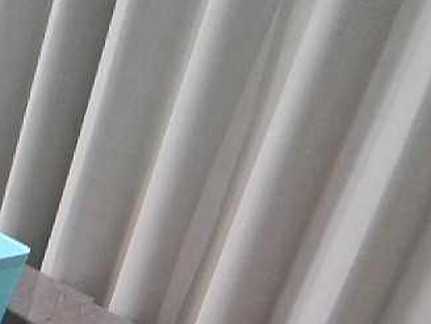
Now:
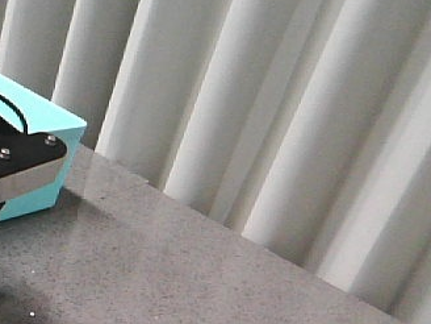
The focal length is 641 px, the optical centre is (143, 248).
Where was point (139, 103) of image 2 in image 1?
[83, 226]
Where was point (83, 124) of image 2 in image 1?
[26, 251]
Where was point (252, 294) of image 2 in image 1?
out of view
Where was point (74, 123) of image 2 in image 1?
[17, 250]
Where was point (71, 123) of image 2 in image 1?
[15, 250]
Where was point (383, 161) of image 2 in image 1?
[312, 277]
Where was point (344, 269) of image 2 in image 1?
out of view
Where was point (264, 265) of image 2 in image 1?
out of view
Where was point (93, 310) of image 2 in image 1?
out of view
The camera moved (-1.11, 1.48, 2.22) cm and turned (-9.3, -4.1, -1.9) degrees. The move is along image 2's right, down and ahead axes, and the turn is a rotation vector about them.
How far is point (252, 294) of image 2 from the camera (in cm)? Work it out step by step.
Same point in image 1: out of view, so can't triangulate
Depth by eye: about 67.5 cm
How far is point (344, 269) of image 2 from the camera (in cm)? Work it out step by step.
Same point in image 1: out of view, so can't triangulate
Depth by eye: about 74.5 cm
